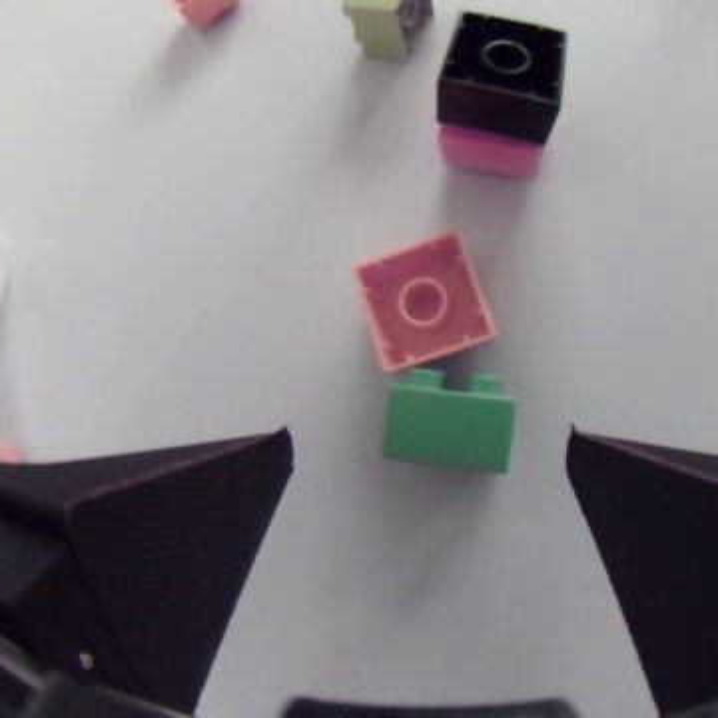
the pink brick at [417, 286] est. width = 0.032 m
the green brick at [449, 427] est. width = 0.018 m
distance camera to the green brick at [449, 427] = 0.103 m
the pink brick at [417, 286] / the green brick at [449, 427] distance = 0.041 m
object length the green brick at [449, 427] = 0.030 m
